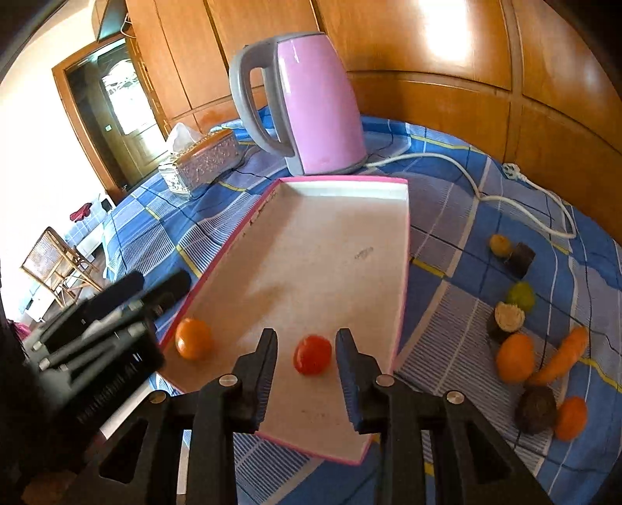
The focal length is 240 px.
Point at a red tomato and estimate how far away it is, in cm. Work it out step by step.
Location: (311, 354)
Opposite edges: (308, 376), (317, 334)
Size in pixels = √((317 − 308)² + (376 − 334)²) = 43 px
Physical size ≈ 3.1 cm
Depth = focal length × physical size ÷ size in pixels = 240 × 3.1 ÷ 43 = 17.3 cm
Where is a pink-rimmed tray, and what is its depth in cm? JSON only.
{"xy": [404, 280], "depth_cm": 17.1}
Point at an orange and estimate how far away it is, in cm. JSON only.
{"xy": [193, 339], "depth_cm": 18.1}
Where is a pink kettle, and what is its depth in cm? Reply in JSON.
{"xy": [311, 104], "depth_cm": 27.0}
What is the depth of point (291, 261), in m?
0.253
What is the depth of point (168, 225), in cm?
40.4
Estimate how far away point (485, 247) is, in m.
0.214
